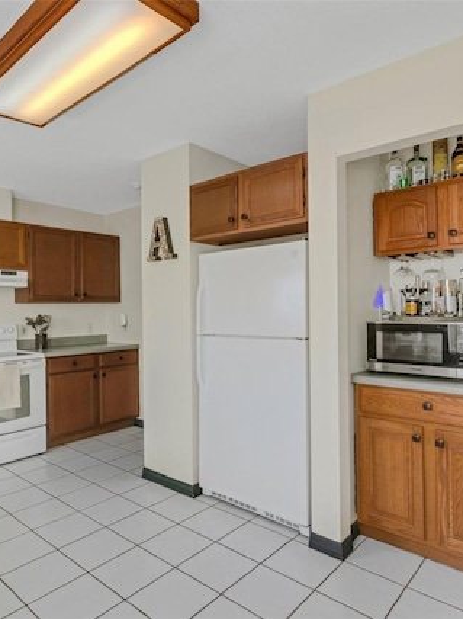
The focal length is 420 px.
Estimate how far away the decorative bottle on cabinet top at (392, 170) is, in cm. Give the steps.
Edge pixels: (393, 150), (394, 189)
Physical size ~ 25.0 cm
Apparent size = sqrt((394 - 393)**2 + (189 - 150)**2) = 39 px
Distance = focal length * physical size / apparent size = 420 * 25.0 / 39 = 269.2 cm
